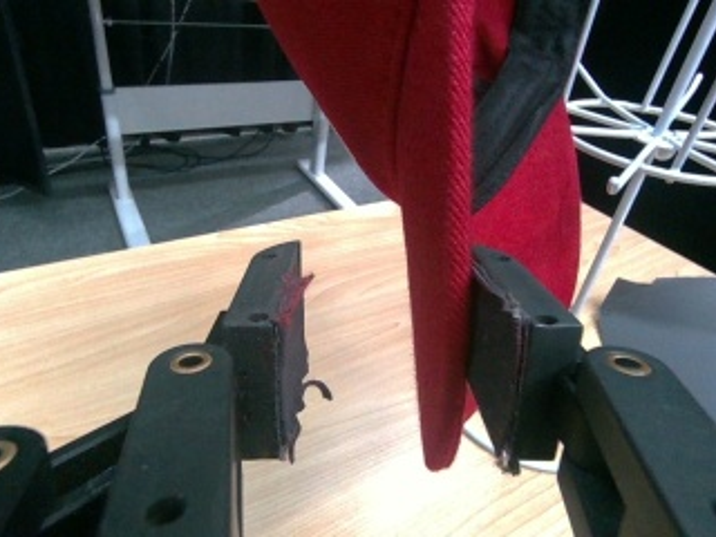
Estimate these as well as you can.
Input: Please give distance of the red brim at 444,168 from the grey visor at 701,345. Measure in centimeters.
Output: 41 cm
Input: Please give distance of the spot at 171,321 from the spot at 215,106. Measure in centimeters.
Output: 142 cm
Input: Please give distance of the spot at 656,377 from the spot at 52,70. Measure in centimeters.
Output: 212 cm
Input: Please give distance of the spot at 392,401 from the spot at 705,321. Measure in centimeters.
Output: 27 cm
